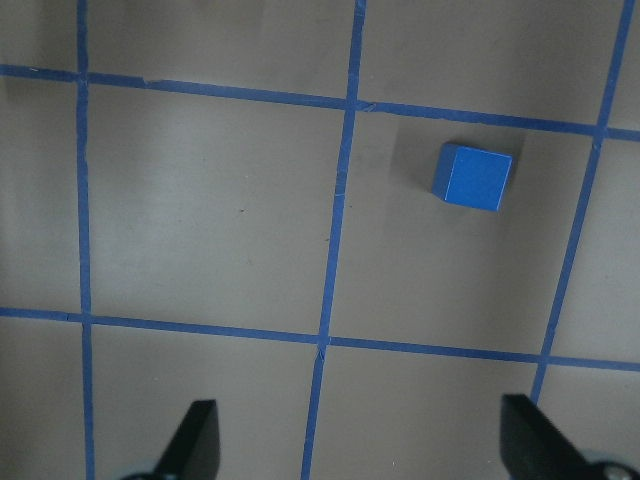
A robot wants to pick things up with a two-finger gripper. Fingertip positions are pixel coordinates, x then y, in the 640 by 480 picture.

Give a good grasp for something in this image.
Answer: [[467, 219], [469, 129]]

